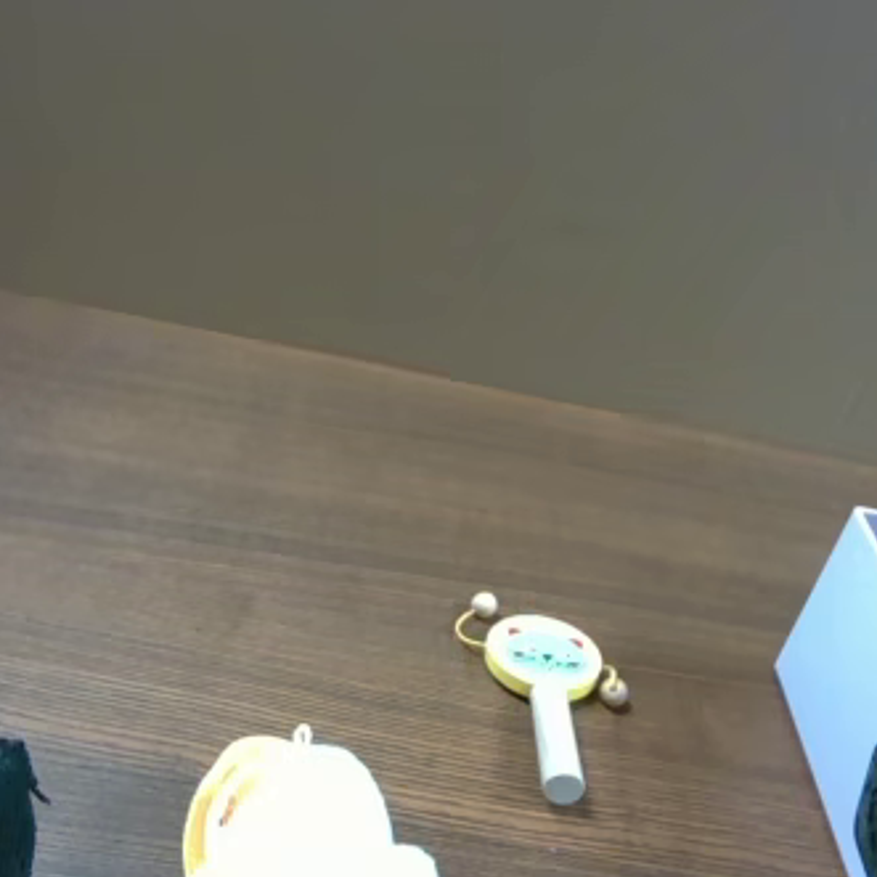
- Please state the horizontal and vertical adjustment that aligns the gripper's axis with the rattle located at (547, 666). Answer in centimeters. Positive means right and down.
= 3.8, 15.4
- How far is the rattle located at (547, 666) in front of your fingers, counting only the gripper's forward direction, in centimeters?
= 21.5
